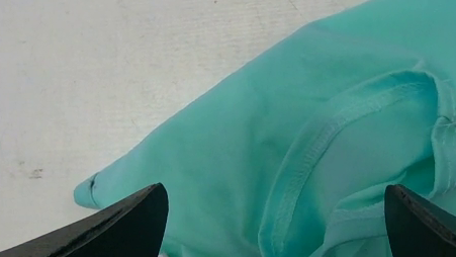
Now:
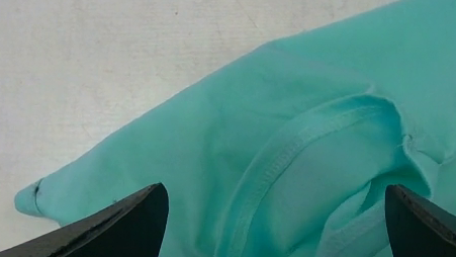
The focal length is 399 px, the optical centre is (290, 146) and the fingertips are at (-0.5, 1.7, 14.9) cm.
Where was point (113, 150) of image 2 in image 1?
[161, 143]
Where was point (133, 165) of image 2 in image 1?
[180, 157]
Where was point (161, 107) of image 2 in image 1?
[203, 98]
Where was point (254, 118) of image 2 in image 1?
[297, 103]
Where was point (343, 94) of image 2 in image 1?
[382, 72]
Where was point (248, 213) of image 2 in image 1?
[290, 199]
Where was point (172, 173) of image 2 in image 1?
[218, 163]
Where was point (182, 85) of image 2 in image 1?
[224, 74]
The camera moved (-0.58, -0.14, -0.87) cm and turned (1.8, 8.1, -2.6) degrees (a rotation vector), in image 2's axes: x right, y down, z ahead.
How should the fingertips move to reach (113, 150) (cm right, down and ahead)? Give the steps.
Match in image 1: (161, 143)
Lens distortion: small
With the camera's turn undone = (161, 143) rotated by (-1.8, -8.1, 2.6) degrees = (95, 148)
Disparity in x = 95 - 113 = -18 px
Pixels from centre = 95 - 290 = -195 px
Depth = (focal length * move right - pixels from centre * move ahead) / disparity = (399 * (-0.58) - (-195) * (-0.87)) / (-18) = (-231.42 - 169.65) / (-18) = -401.07 / (-18) = 22.3 cm
Right of the camera = (x - centre x) * depth / focal length = (113 - 290) * 22.3 / 399 = -9.9 cm
Down from the camera = (y - centre y) * depth / focal length = (150 - 146) * 22.3 / 399 = 0.2 cm
From the fingertips = (right, down, depth) - fingertips = (-9.9, 0.2, 22.3) - (-0.5, 1.7, 14.9) = (-9.4, -1.5, 7.4) cm
If I closed now, would that point be between the fingertips? no
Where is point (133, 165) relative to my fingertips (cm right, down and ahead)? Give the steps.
Match in image 1: (180, 157)
Lens distortion: small
With the camera's turn undone = (180, 157) rotated by (-1.8, -8.1, 2.6) degrees = (116, 164)
Disparity in x = 116 - 133 = -17 px
Pixels from centre = 116 - 290 = -174 px
Depth = (focal length * move right - pixels from centre * move ahead) / disparity = (399 * (-0.58) - (-174) * (-0.87)) / (-17) = (-231.42 - 151.38) / (-17) = -382.8 / (-17) = 22.5 cm
Right of the camera = (x - centre x) * depth / focal length = (133 - 290) * 22.5 / 399 = -8.9 cm
Down from the camera = (y - centre y) * depth / focal length = (165 - 146) * 22.5 / 399 = 1.1 cm
From the fingertips = (right, down, depth) - fingertips = (-8.9, 1.1, 22.5) - (-0.5, 1.7, 14.9) = (-8.4, -0.6, 7.6) cm
If I closed now, would that point be between the fingertips? no
